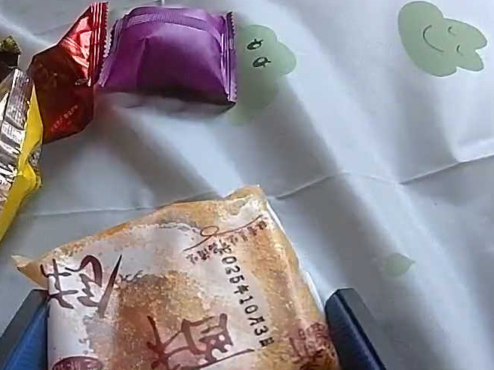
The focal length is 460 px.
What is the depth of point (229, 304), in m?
0.103
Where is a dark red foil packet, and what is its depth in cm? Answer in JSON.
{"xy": [65, 71], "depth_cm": 17.8}
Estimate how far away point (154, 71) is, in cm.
19.6
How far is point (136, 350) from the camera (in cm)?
9.7
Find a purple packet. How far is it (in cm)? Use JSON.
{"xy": [178, 51], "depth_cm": 19.2}
